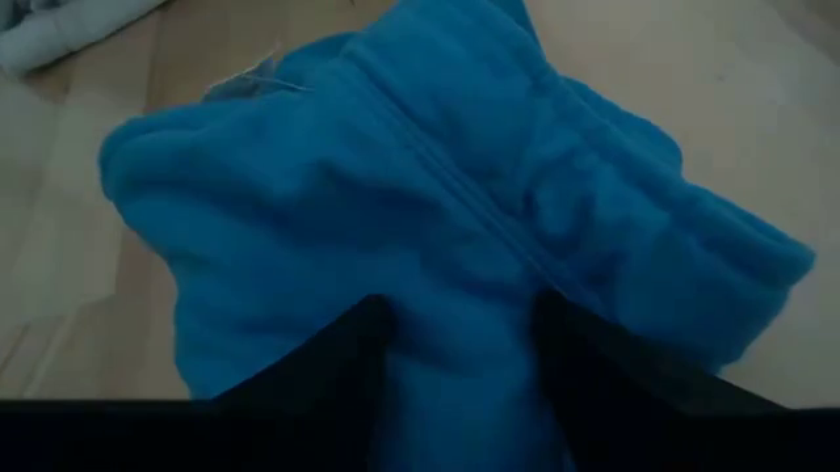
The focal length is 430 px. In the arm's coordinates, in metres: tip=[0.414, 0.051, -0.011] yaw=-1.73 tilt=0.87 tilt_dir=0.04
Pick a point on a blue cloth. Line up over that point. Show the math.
Blue cloth: pixel (441, 181)
Going straight down, the gripper lands at: (464, 310)
Error right in the picture ≈ -0.001 m
Error up in the picture ≈ 0.027 m
Picture right, in the arm's axes = (cos(yaw), sin(yaw)) = (cos(-1.73), sin(-1.73)) = (-0.159, -0.987)
Picture up, in the arm's axes = (-sin(yaw), cos(yaw)) = (0.987, -0.159)
Move = error right × picture right + error up × picture up = -0.001 × (-0.159, -0.987) + 0.027 × (0.987, -0.159) = (0.027, -0.003) m
Goal = tip + move = (0.414, 0.051) + (0.027, -0.003) = (0.441, 0.048) m
Length of the move = √(0.027² + (-0.003)²) = 0.027 m
Lined up already (within 0.02 m)? 0.027 ≥ 0.02, so no
